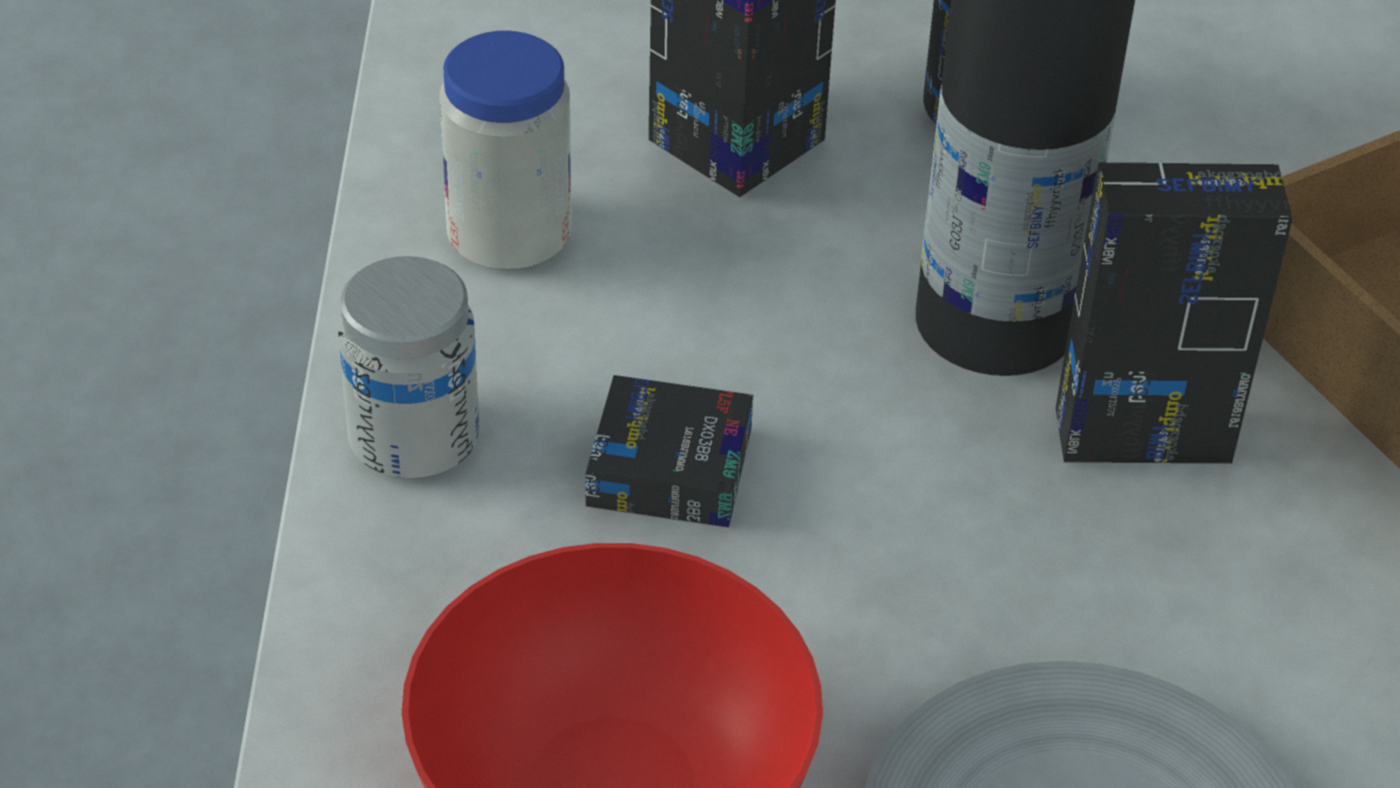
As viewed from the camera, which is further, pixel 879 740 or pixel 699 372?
pixel 699 372

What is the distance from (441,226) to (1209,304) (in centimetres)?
44.0

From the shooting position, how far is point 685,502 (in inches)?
51.14

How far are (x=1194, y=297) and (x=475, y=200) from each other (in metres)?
0.388

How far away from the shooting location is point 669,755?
1201 millimetres

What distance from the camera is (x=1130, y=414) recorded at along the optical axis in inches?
52.00

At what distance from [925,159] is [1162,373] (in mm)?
268

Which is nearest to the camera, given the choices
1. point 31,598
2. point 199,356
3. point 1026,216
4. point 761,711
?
point 761,711

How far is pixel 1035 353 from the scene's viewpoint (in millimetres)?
1382

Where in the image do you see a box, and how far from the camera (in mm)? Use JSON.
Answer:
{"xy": [1170, 310], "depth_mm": 1270}

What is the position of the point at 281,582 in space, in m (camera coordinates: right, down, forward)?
(-0.204, 0.092, 1.274)

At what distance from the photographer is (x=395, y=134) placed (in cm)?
151.9

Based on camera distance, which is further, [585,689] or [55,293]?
[55,293]

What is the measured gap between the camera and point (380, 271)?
4.222 ft

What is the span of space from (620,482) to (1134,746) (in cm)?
28.2

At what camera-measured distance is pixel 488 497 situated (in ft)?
4.323

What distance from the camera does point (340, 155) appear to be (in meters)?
2.920

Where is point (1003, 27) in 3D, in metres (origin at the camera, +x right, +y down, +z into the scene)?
(0.143, -0.173, 1.237)
